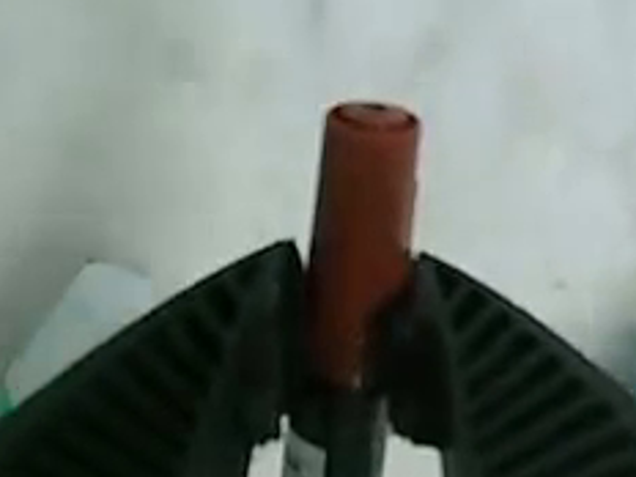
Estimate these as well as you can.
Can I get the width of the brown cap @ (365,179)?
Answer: 1.0 centimetres
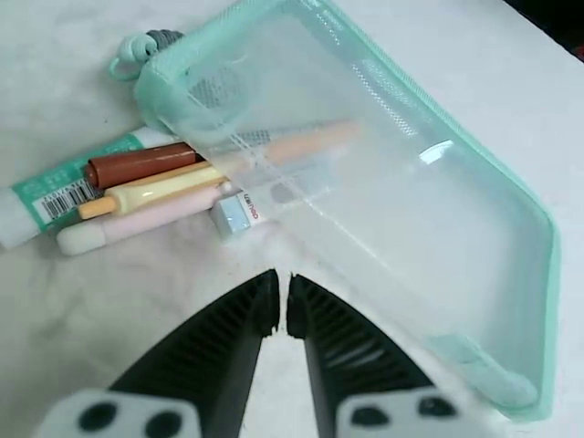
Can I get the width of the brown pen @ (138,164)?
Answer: 1.1 centimetres
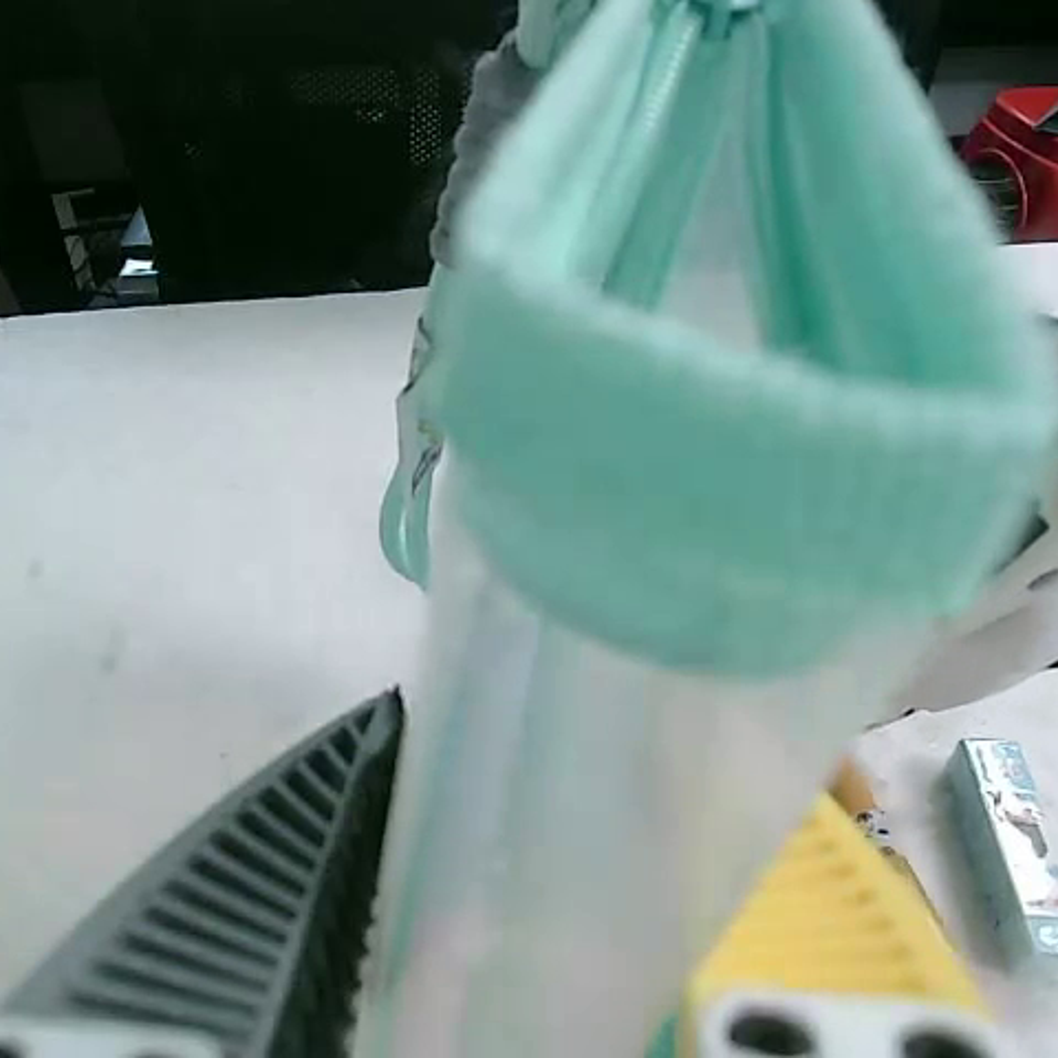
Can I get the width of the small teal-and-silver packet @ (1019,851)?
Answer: 1.8 centimetres
